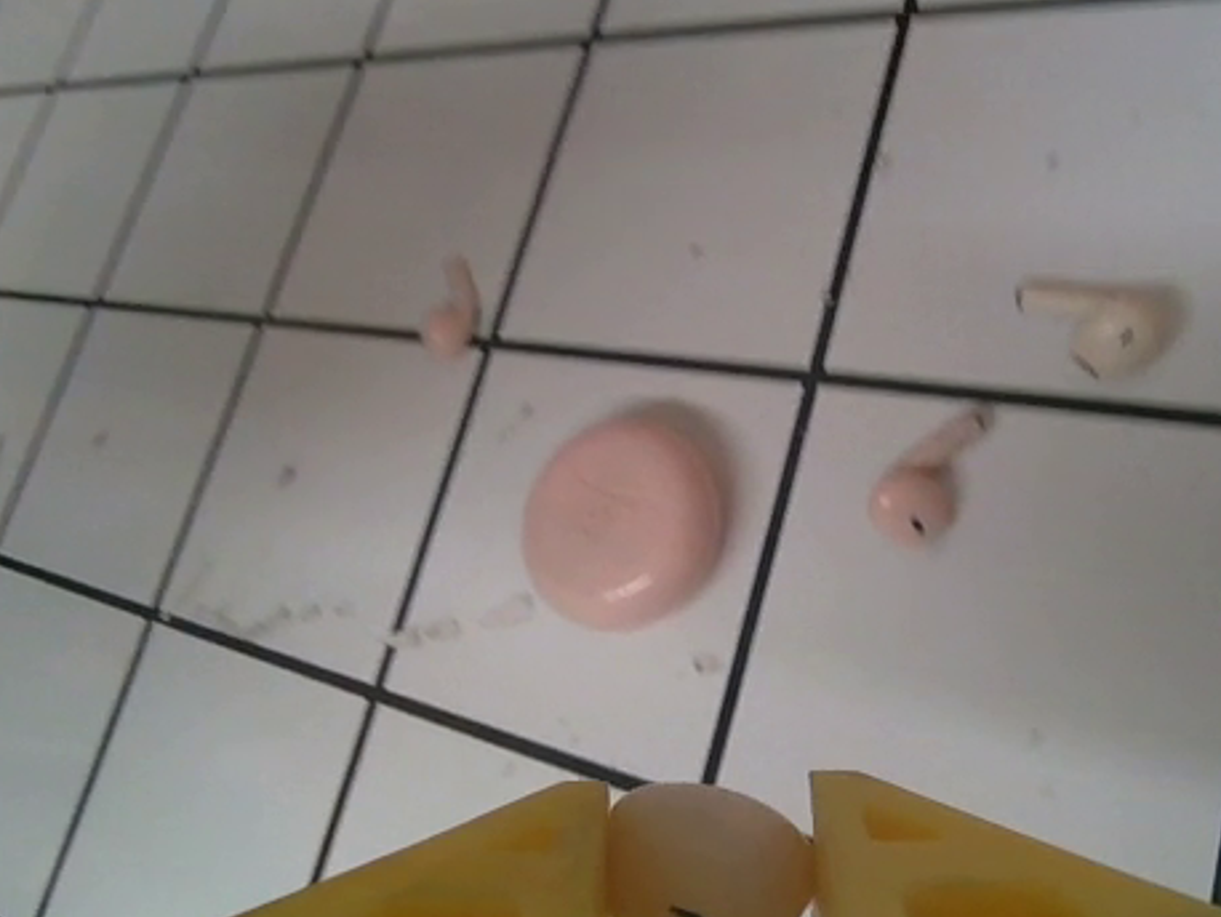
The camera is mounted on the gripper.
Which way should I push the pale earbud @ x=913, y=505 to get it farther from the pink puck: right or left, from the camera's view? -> Right
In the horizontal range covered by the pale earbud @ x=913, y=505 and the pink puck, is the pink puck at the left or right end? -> Left
